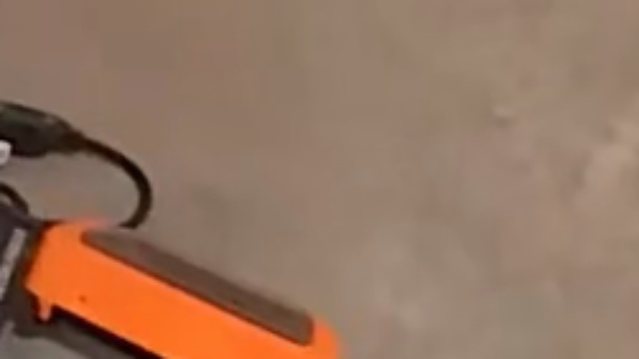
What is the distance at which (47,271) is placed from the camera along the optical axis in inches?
41.66

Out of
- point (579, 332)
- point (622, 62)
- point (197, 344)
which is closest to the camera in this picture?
point (197, 344)

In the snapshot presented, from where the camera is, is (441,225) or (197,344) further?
(441,225)

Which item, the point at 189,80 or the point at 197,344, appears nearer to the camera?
the point at 197,344

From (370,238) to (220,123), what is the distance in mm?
157

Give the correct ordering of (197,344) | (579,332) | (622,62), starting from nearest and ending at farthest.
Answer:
1. (197,344)
2. (579,332)
3. (622,62)

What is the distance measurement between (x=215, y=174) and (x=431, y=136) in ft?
0.572

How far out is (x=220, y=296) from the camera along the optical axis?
41.50 inches

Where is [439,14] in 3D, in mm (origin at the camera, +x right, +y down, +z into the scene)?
(103, -142, 1308)

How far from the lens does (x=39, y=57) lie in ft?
4.056

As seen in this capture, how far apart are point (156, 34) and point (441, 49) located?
0.240 metres

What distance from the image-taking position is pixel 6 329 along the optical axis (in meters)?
1.090

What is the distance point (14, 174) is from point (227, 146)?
16.7 centimetres

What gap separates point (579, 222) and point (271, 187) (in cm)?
24.0

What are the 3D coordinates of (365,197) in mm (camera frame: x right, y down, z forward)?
(35, 14, 1158)

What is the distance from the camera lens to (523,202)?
117.2 cm

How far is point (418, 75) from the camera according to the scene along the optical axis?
48.95 inches

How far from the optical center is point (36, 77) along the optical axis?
1221 mm

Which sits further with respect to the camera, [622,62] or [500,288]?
[622,62]

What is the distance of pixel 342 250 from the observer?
1.146m

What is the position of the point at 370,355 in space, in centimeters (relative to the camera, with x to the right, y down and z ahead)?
(3.7, 12.9, 111.5)

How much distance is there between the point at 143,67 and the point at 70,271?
0.816ft

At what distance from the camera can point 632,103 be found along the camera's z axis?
4.091 feet
